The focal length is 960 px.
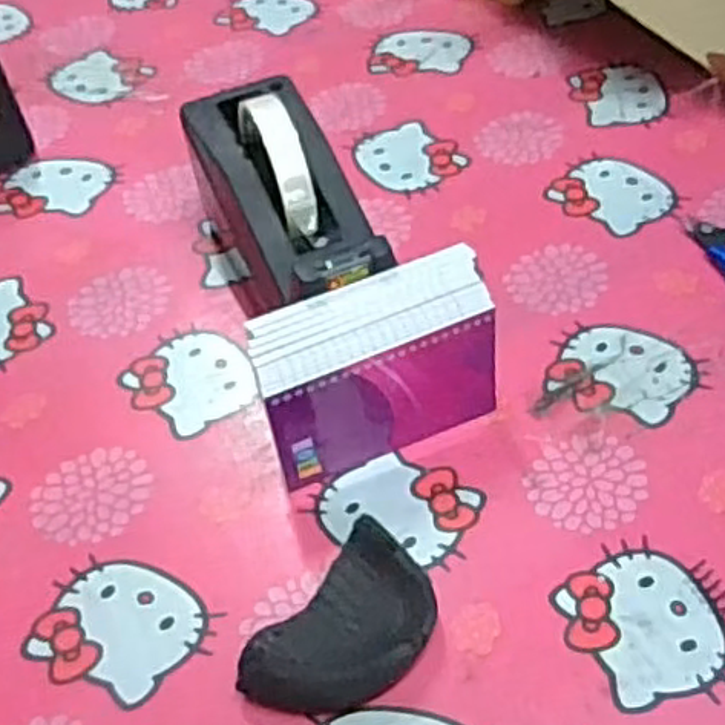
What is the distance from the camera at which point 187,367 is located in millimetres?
607

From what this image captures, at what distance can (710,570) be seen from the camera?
1.550 feet

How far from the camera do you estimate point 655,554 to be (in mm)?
487

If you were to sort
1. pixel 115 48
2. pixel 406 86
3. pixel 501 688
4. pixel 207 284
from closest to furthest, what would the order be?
pixel 501 688 → pixel 207 284 → pixel 406 86 → pixel 115 48

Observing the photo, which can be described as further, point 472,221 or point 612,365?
point 472,221

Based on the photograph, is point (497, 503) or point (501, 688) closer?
point (501, 688)

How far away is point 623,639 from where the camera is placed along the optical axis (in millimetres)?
458

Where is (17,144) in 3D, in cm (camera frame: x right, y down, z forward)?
(-25.9, -16.3, 75.1)

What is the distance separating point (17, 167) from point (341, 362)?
400 mm

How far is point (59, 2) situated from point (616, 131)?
0.55 metres

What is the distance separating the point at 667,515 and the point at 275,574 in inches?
8.31

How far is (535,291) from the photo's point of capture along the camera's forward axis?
624 mm

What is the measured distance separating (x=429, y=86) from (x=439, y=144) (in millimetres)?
81

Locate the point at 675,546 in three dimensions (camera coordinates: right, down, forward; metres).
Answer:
(0.163, 0.096, 0.488)

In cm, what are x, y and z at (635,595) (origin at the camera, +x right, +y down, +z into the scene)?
(13.8, 11.8, 47.2)

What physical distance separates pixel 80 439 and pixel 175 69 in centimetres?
39.6

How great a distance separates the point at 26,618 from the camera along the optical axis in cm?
49.6

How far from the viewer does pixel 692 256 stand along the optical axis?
631 millimetres

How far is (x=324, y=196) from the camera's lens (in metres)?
0.58

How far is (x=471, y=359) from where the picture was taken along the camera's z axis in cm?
51.6

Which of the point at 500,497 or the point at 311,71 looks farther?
the point at 311,71

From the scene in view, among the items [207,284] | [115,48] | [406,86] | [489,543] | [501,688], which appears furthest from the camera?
[115,48]

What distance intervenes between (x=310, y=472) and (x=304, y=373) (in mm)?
69
